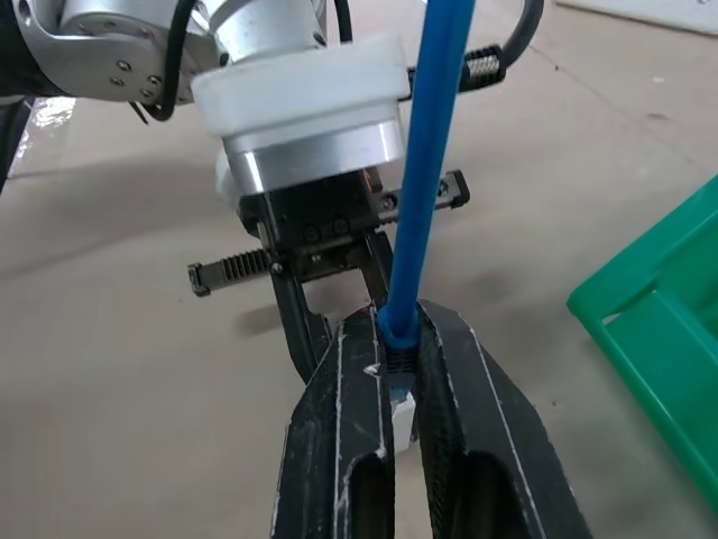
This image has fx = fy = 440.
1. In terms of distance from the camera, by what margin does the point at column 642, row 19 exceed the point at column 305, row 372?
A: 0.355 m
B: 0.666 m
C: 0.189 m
C: 0.189 m
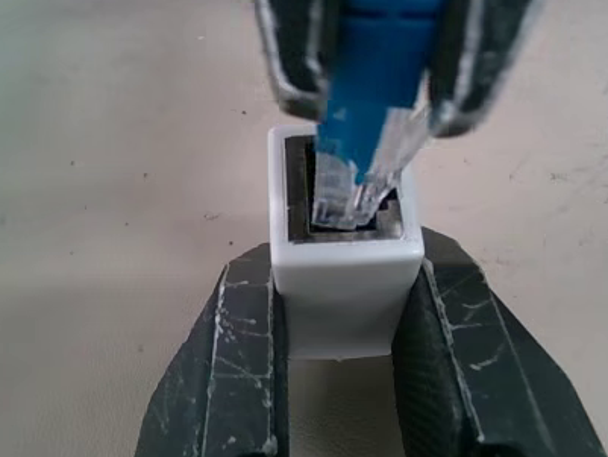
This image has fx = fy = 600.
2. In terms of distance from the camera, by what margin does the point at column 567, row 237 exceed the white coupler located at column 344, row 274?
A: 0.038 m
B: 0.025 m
A: 0.038 m
